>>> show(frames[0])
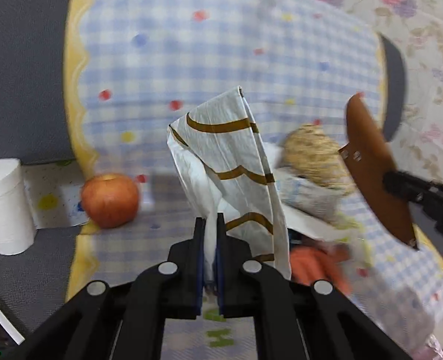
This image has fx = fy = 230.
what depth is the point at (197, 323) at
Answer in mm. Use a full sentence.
Relative to the camera, the point at (197, 323) sits at a depth of 183mm.
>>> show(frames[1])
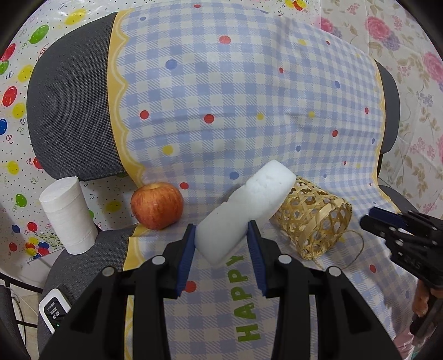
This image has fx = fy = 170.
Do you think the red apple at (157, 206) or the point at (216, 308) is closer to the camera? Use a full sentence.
Looking at the red apple at (157, 206) and the point at (216, 308), the camera sits closer to the point at (216, 308).
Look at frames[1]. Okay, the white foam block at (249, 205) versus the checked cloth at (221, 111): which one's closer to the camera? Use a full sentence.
Of the white foam block at (249, 205) and the checked cloth at (221, 111), nearest the camera position is the white foam block.
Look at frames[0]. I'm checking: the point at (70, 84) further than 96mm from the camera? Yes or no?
Yes.
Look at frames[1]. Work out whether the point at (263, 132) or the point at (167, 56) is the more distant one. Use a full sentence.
Between the point at (263, 132) and the point at (167, 56), the object deeper in the scene is the point at (263, 132).
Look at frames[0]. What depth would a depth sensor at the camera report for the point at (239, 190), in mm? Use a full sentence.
The distance between the camera and the point at (239, 190) comes out to 110mm.
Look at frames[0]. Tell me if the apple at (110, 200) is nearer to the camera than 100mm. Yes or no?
No.
